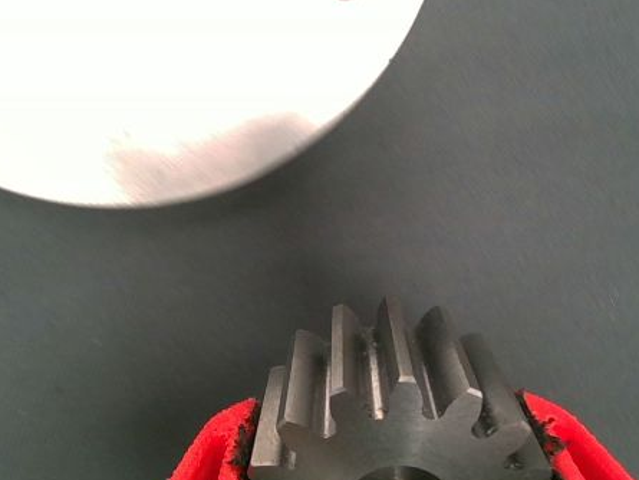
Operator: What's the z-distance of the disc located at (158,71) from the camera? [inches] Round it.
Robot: 4 inches
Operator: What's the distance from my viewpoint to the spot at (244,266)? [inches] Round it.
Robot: 5 inches
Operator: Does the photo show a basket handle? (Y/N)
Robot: N
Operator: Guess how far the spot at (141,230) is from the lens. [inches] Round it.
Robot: 5 inches
